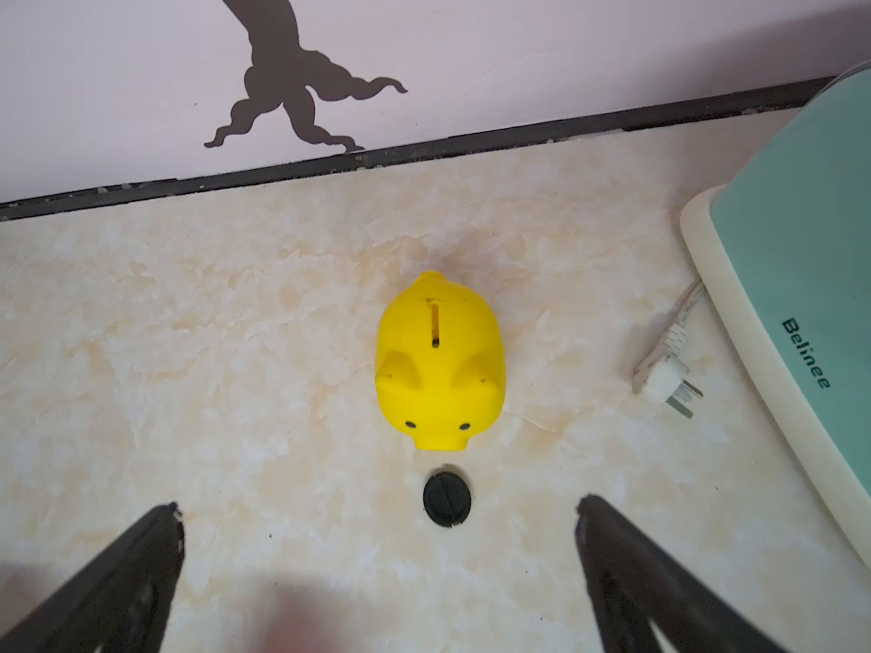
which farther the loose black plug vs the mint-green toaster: The loose black plug.
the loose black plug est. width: 0.04m.
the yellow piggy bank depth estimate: 0.27m.
